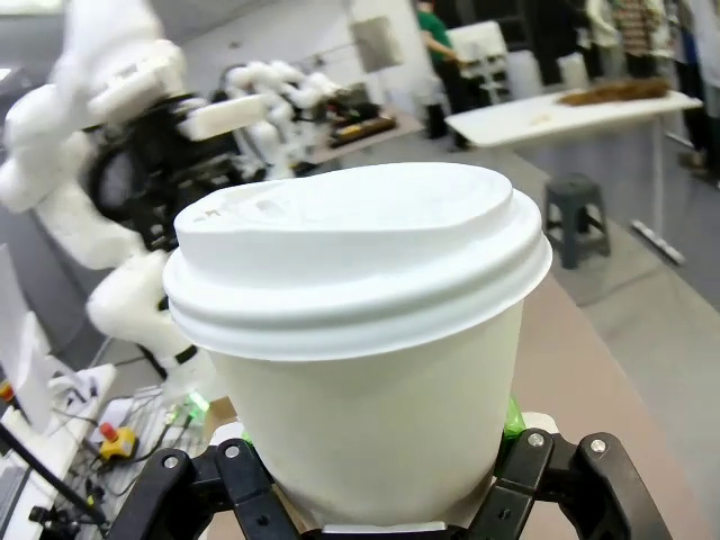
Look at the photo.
Would the spot at pixel (213, 128) be farther from the viewpoint than the spot at pixel (250, 25)? True or false? -> false
how far away is the spot at pixel (311, 66) from the camera in this shot
A rough figure will do. -> around 5.6 m
Can you tell how far the spot at pixel (53, 230) is from the camera? A rough figure will do. -> around 0.7 m
Checking: how far is the spot at pixel (437, 51) from my camera right now? A rough figure will do. -> around 3.7 m
Check whether the distance from the camera to the spot at pixel (575, 264) is below 4.4 m. True or false? -> true
If I'm looking through this camera, how far away is the spot at pixel (21, 377)? A rough figure will do. -> around 0.6 m
